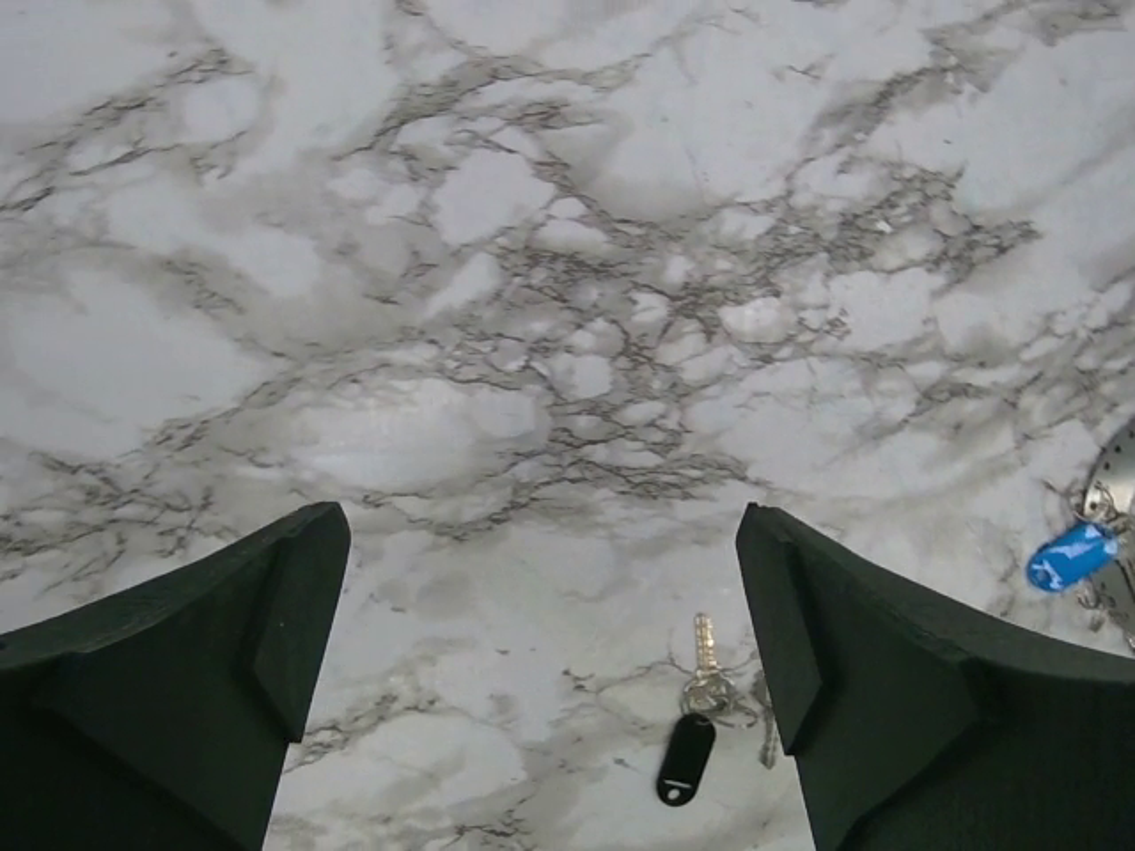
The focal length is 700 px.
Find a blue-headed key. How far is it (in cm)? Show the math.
Pixel: (1086, 548)
Edges: (1058, 536), (1084, 576)
Apparent size = sqrt((1084 - 1058)^2 + (576 - 536)^2) = 48 px
Real size: about 2.5 cm
Depth = focal length * real size / apparent size = 700 * 2.5 / 48 = 36.5 cm
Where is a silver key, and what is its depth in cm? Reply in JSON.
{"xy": [712, 692], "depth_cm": 35.1}
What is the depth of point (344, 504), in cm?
32.5
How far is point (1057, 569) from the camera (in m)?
0.370
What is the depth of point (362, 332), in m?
0.324
